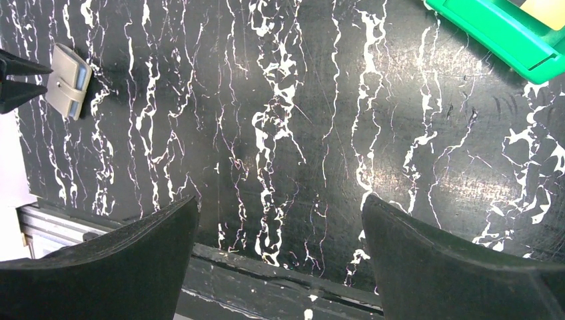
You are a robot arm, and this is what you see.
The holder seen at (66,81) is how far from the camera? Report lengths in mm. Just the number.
477
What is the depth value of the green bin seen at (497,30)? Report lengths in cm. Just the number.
23.2
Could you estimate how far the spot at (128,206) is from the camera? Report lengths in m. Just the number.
0.513
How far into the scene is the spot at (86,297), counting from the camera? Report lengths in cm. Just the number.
6.5
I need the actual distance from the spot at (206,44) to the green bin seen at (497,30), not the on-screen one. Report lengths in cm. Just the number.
32.1
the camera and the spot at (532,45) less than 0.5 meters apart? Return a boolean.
true
